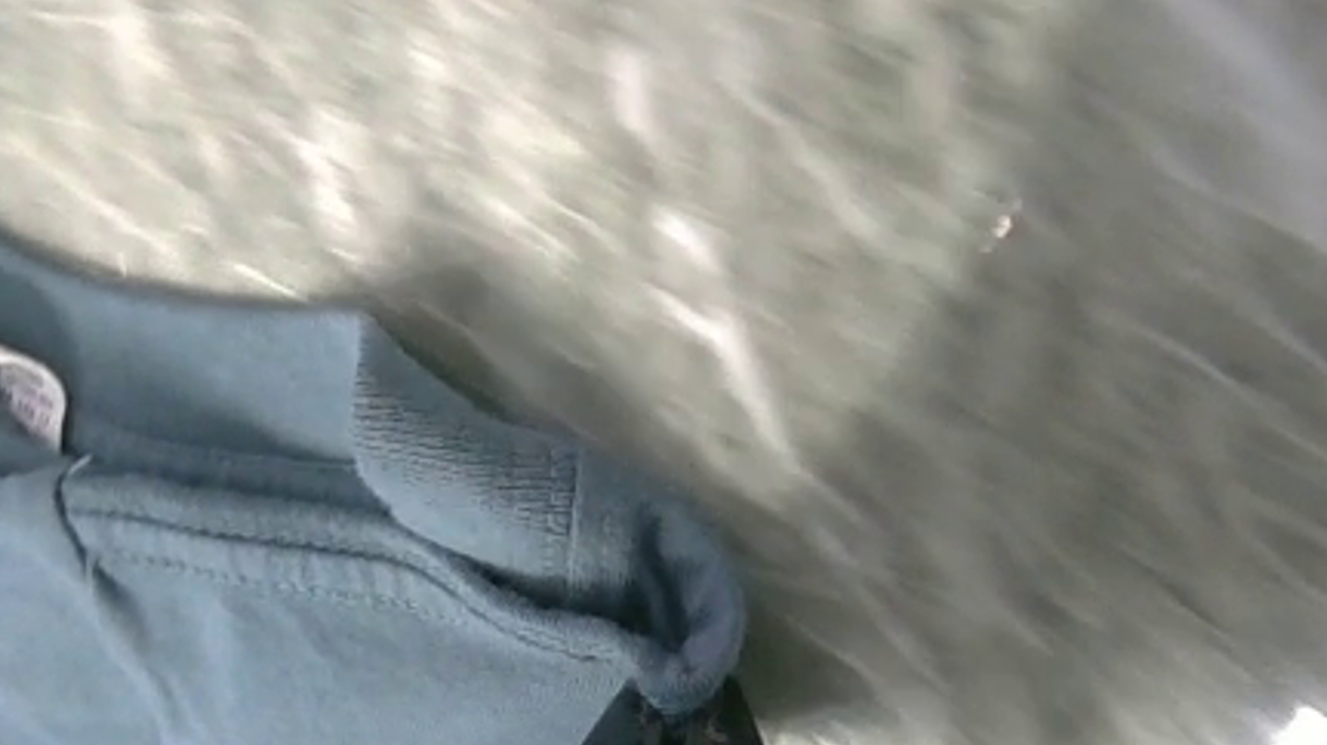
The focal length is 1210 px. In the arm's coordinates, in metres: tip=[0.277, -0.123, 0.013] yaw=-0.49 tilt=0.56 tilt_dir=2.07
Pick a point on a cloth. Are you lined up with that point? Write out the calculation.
Cloth: pixel (164, 608)
Going straight down, the gripper lands at: (701, 683)
Offset right in the picture ≈ -0.087 m
Offset up in the picture ≈ -0.010 m (measured in the arm's xy plane; from this camera angle, the point appears above the landing spot)
Picture right, in the arm's axes = (cos(yaw), sin(yaw)) = (cos(-0.49), sin(-0.49)) = (0.882, -0.471)
Picture up, in the arm's axes = (-sin(yaw), cos(yaw)) = (0.471, 0.882)
Move = offset right * picture right + offset up * picture up = -0.087 * (0.882, -0.471) + (-0.010) * (0.471, 0.882) = (-0.081, 0.032) m
Target = tip + move = (0.277, -0.123) + (-0.081, 0.032) = (0.196, -0.091) m
Distance to move = sqrt((-0.081)^2 + 0.032^2) = 0.087 m
Lined up (within 0.02 m)? 0.087 >= 0.02, so no
